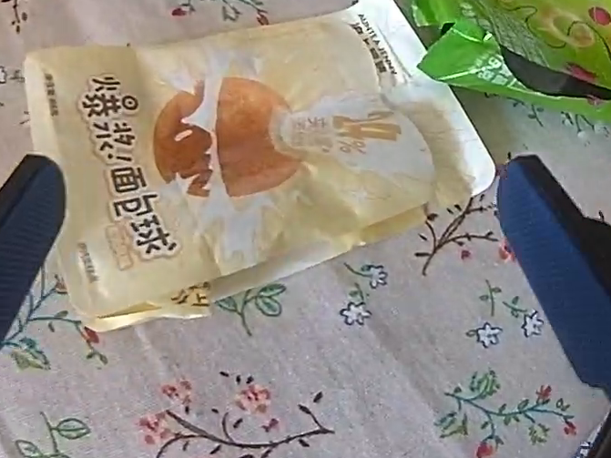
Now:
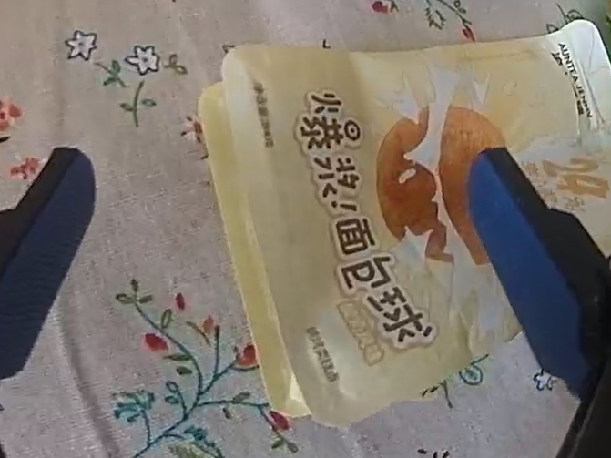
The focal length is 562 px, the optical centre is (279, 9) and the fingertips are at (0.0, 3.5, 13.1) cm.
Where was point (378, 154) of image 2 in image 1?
[157, 119]
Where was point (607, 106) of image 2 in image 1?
[411, 61]
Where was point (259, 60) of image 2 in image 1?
[49, 58]
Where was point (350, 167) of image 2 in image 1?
[126, 129]
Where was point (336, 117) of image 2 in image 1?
[114, 93]
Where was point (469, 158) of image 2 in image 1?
[249, 119]
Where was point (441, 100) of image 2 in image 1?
[216, 73]
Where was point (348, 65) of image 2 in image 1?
[131, 55]
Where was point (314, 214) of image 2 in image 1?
[90, 164]
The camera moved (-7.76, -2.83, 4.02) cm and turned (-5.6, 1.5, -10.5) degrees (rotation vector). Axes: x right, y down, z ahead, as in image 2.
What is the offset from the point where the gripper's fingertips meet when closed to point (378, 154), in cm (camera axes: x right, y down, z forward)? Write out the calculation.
Match in image 1: (157, 119)
Lens distortion: small
Corrected for the turn = (157, 119) rotated by (5.6, -1.5, 10.5) degrees = (130, 39)
Parallax in x = 130 - 378 = -248 px
Pixels from centre = 130 - 279 = -149 px
Depth = (focal length * move right - pixels from centre * move ahead) / parallax = (562 * (-7.76) - (-149) * 4.02) / (-248) = (-4361.12 - (-598.98)) / (-248) = -3762.14 / (-248) = 15.2 cm
Right of the camera: about 2.8 cm
Down from the camera: about 4.1 cm
From the fingertips = (right, down, depth) - fingertips = (2.8, 4.1, 15.2) - (0.0, 3.5, 13.1) = (2.8, 0.6, 2.1) cm
Between the fingers? no
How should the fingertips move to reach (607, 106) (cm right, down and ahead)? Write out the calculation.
Match in image 1: (411, 61)
Lens distortion: too large to triangulate
Depth by eye: about 18.3 cm
Right of the camera: about 12.4 cm
Down from the camera: about 3.7 cm
From the fingertips = (right, down, depth) - fingertips = (12.4, 3.7, 18.3) - (0.0, 3.5, 13.1) = (12.4, 0.2, 5.2) cm
Between the fingers? no
